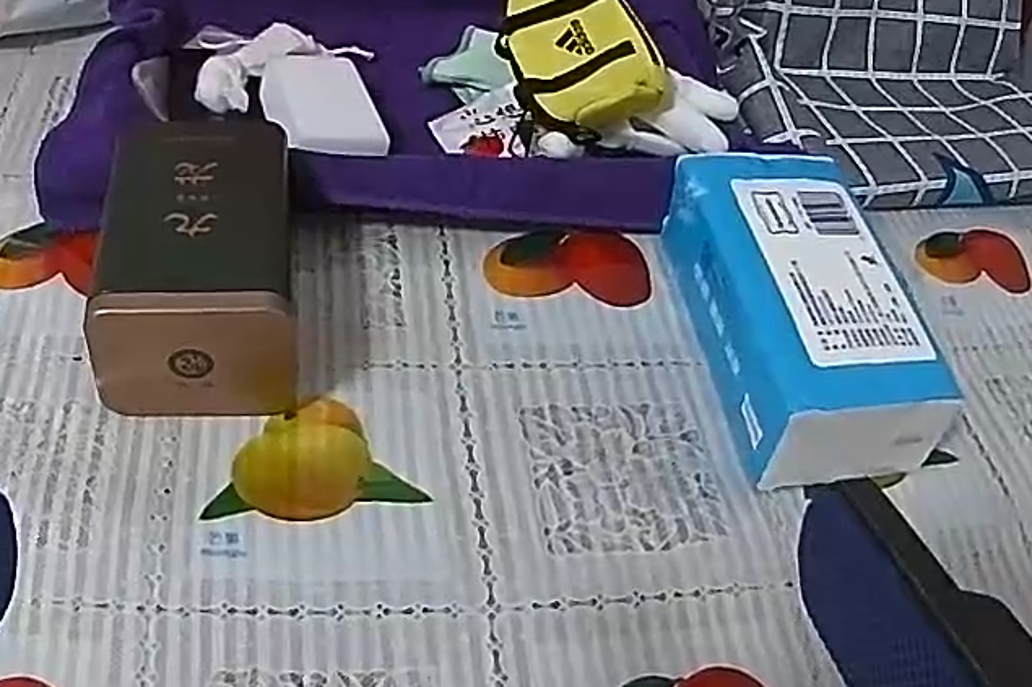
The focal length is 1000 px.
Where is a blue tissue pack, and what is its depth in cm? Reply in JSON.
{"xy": [808, 324], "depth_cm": 38.5}
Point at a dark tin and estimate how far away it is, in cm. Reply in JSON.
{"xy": [190, 275], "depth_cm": 37.9}
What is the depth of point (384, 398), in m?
0.420
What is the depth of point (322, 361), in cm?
43.4
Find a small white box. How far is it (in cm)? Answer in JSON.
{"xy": [324, 112], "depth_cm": 51.0}
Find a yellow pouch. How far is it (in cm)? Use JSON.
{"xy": [581, 56], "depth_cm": 52.5}
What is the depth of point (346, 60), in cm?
55.4
